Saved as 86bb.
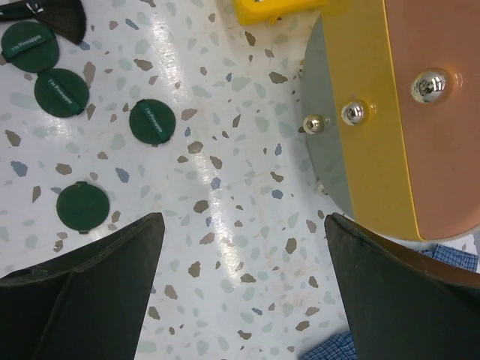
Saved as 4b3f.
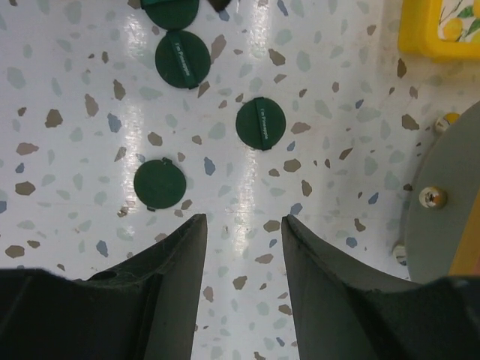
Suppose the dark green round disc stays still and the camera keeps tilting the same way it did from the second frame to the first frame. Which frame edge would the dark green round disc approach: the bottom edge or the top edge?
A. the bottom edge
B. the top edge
B
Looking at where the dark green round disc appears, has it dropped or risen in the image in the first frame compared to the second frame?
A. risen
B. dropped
A
